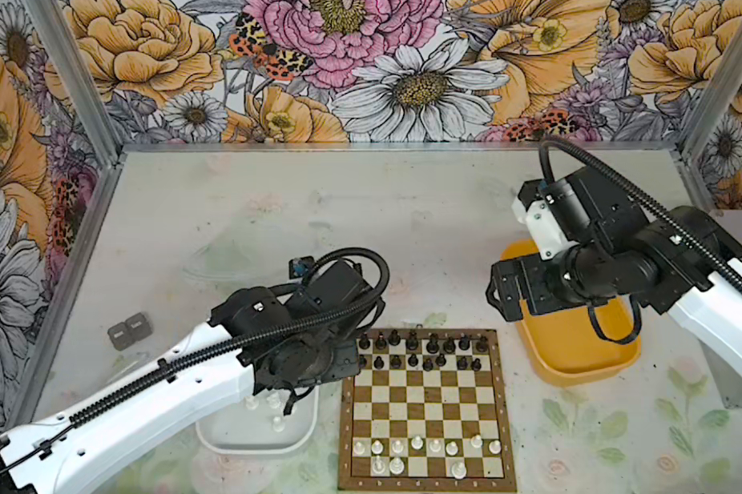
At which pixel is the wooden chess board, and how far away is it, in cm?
(425, 410), 87.8 cm
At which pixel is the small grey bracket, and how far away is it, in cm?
(137, 327), 96.2 cm
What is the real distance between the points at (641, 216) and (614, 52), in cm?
65.9
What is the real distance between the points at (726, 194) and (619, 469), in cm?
62.2
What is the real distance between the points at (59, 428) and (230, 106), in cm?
85.8
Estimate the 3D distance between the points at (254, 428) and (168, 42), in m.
0.685
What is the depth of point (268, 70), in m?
1.147
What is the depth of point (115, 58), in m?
1.127
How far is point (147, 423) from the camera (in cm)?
45.8
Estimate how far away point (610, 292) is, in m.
0.584
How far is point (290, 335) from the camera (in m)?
0.524
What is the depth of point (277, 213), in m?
1.142
